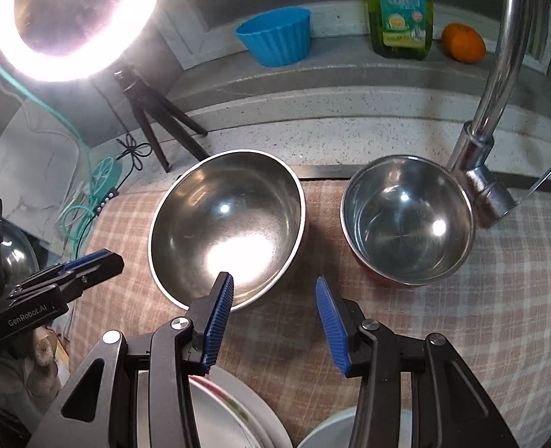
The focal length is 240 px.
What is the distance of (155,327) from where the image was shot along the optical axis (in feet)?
0.754

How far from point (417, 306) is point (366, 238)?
79mm

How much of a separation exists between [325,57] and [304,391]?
0.397 meters

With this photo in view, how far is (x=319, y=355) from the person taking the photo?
178mm

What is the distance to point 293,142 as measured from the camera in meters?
0.325

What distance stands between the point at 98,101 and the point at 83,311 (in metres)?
0.411

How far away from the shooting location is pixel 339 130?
310 mm

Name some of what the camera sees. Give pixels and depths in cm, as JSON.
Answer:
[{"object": "wide shiny steel bowl", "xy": [227, 227], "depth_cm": 22.2}, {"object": "smaller bowl", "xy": [407, 220], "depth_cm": 18.4}]

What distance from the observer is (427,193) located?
17.0cm

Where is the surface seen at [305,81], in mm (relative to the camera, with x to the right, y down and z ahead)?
(43, -198, 283)

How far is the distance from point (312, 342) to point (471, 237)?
0.154 m

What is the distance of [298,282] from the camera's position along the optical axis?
21.1 centimetres

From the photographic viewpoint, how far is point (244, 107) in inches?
13.13

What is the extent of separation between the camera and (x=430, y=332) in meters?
0.156

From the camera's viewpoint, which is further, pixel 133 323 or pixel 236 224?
pixel 133 323

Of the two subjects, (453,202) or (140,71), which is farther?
(140,71)

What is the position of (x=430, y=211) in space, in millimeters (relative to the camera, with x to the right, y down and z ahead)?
(133, -10, 171)

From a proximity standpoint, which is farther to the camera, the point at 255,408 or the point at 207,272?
the point at 207,272
